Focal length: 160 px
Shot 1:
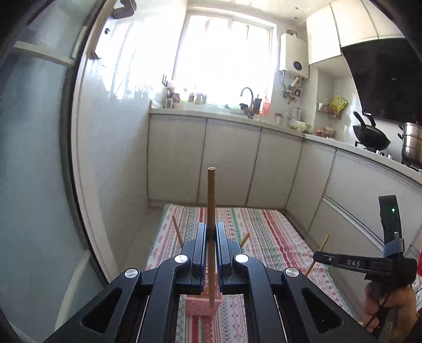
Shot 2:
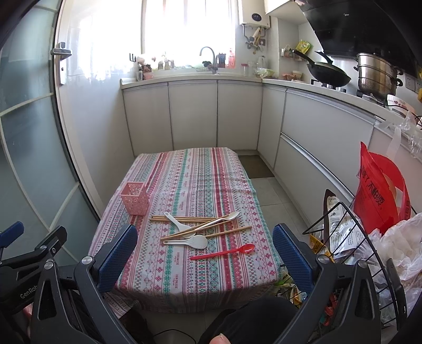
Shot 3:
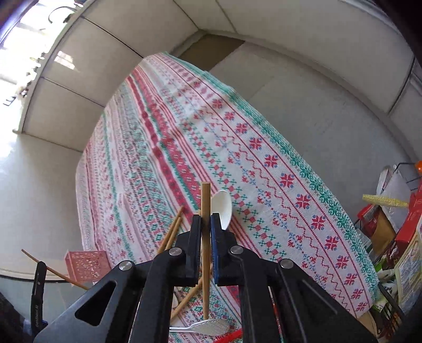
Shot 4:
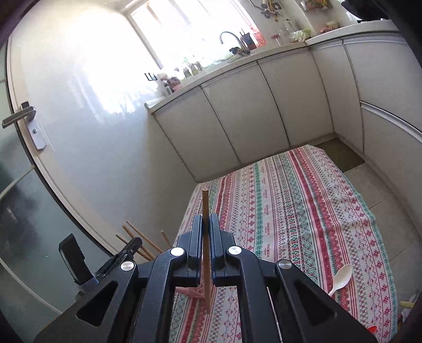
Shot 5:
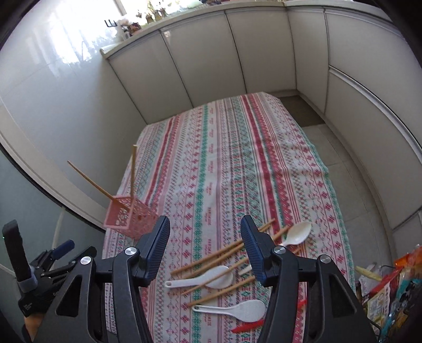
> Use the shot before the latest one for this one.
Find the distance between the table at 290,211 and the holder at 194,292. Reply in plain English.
Straight-line distance, the table at 290,211 to the holder at 194,292: 324 millimeters.
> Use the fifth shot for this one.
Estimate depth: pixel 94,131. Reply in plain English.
Pixel 94,131 sits 649 millimeters from the camera.
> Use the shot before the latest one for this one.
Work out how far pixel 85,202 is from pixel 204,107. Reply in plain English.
The distance of pixel 85,202 from pixel 204,107 is about 894 millimeters.
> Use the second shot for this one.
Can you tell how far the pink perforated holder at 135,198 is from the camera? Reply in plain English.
The pink perforated holder at 135,198 has a depth from the camera of 494 millimeters.
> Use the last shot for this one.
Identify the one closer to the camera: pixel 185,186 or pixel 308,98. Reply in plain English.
Looking at pixel 185,186 and pixel 308,98, what sits nearer the lens is pixel 185,186.
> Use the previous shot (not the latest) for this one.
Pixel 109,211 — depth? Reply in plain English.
Looking through the camera, pixel 109,211 is about 569 millimeters away.
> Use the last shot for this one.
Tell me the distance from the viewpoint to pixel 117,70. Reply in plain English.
In camera coordinates, pixel 117,70 has a depth of 801 millimeters.
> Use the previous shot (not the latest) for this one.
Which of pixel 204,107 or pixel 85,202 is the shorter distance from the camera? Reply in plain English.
Measured from the camera, the closer of pixel 204,107 and pixel 85,202 is pixel 85,202.
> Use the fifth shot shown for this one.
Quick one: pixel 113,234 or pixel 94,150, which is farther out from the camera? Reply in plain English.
In terms of distance to the camera, between pixel 94,150 and pixel 113,234 the larger belongs to pixel 94,150.
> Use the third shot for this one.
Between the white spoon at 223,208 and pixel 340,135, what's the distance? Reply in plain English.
The Euclidean distance from the white spoon at 223,208 to pixel 340,135 measures 484 millimeters.
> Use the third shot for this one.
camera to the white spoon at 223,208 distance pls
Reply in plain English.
From the lens, the white spoon at 223,208 is about 180 millimeters away.
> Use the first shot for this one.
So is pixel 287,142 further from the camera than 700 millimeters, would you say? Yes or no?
yes
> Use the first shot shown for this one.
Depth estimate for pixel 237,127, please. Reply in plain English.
The scene depth at pixel 237,127 is 1090 millimeters.
